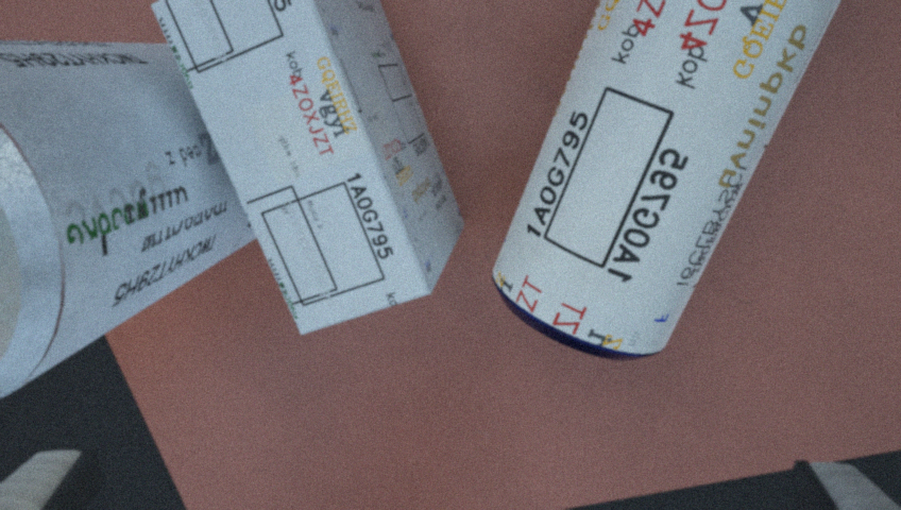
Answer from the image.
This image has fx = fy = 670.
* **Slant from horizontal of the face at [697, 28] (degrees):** 14
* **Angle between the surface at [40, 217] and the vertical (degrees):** 45
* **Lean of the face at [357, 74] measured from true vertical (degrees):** 0
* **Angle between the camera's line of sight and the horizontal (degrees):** 72
